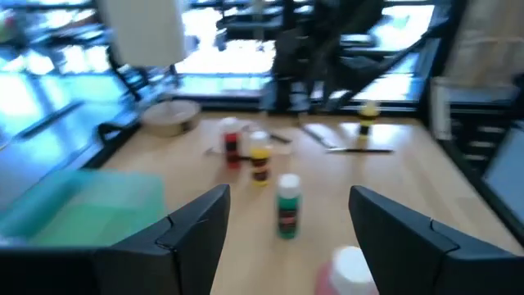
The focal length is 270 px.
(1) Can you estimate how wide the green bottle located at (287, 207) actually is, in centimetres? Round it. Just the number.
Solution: 3
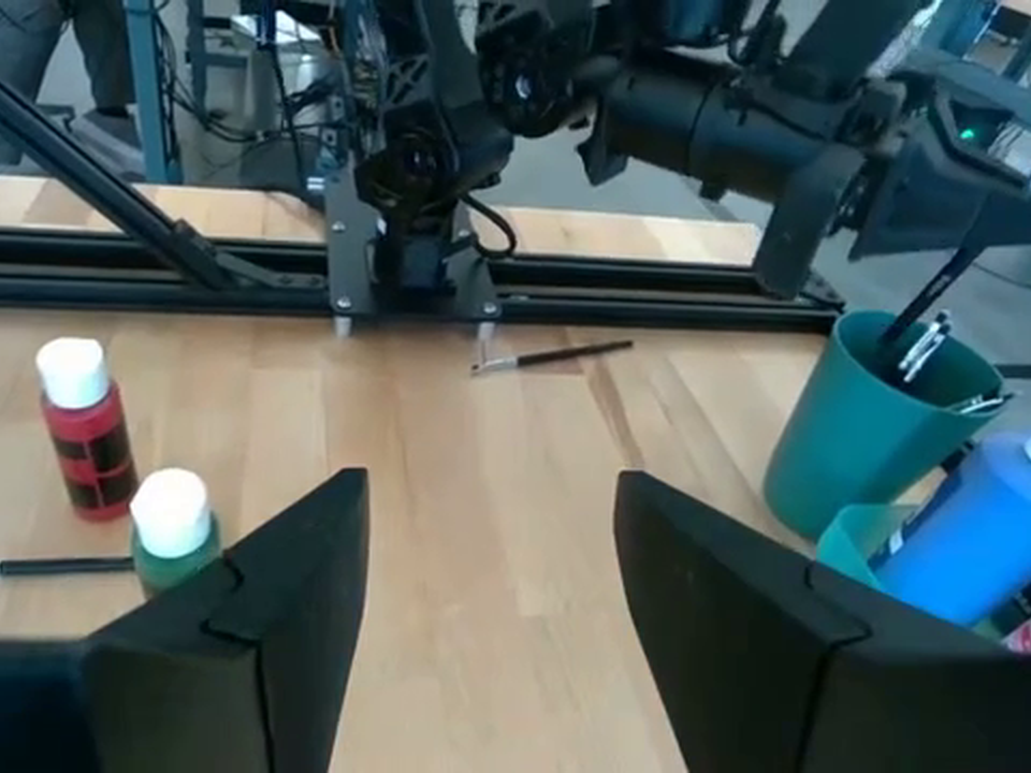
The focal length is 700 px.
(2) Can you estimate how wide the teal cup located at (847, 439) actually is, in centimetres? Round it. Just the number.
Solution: 8
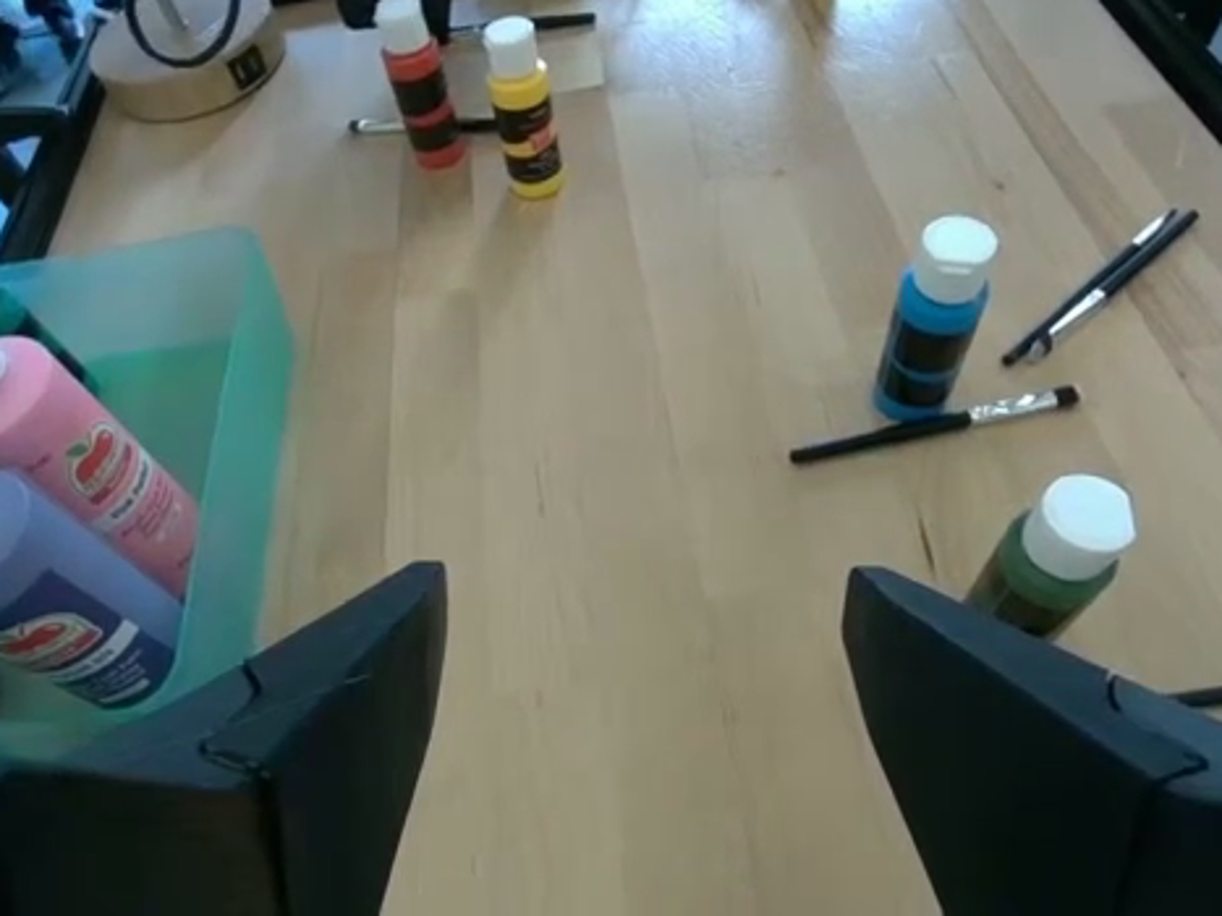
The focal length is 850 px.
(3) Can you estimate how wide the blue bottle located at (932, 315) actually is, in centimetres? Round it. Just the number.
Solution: 3
